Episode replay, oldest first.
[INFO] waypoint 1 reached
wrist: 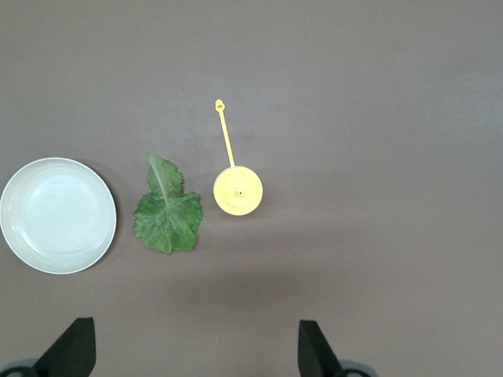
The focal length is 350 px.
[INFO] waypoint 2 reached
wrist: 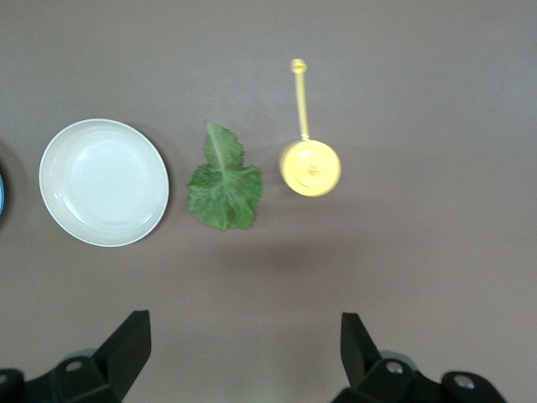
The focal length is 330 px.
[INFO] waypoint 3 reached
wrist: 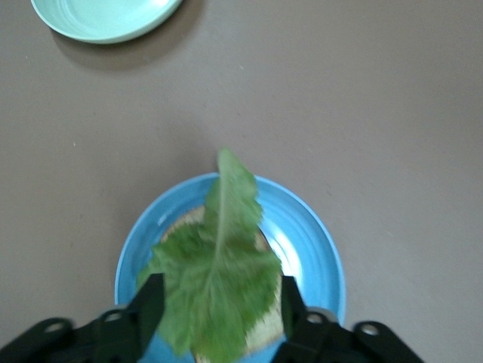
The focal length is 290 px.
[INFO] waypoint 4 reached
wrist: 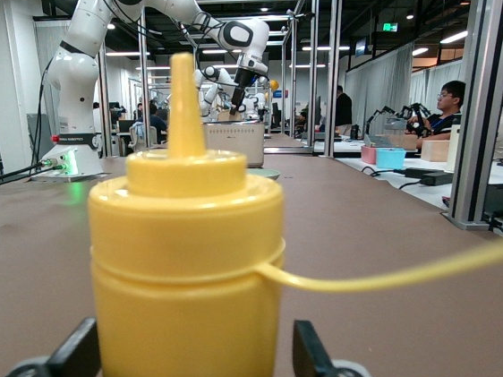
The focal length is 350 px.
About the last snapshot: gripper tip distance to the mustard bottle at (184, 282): 8.9 centimeters.
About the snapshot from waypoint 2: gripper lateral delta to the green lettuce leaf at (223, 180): 5.9 centimeters to the left.
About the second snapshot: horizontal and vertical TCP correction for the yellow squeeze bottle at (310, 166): 5.9 centimeters to the right, then 7.6 centimeters up.
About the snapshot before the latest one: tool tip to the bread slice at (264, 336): 11.6 centimeters.
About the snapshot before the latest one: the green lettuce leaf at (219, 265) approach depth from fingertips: 7.7 centimeters.
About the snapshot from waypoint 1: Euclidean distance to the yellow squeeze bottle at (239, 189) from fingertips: 28.7 centimeters.
